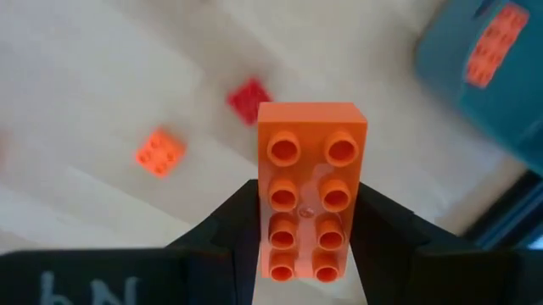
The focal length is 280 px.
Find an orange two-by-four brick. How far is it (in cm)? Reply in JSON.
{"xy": [311, 132], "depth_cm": 7.8}
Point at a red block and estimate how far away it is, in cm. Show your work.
Position in the image: (246, 98)
Edge pixels: (237, 112), (264, 90)
Apparent size = √((264 − 237)² + (112 − 90)²) = 35 px
Physical size ≈ 3.1 cm
Depth = focal length × physical size / apparent size = 280 × 3.1 / 35 = 24.8 cm
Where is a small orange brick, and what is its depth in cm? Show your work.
Position in the image: (161, 153)
Edge pixels: (148, 169), (172, 138)
Apparent size = √((172 − 148)² + (169 − 138)²) = 39 px
Physical size ≈ 3.5 cm
Depth = focal length × physical size / apparent size = 280 × 3.5 / 39 = 25.1 cm
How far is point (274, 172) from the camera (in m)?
0.08
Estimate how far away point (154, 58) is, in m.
0.23
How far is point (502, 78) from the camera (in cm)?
27.6
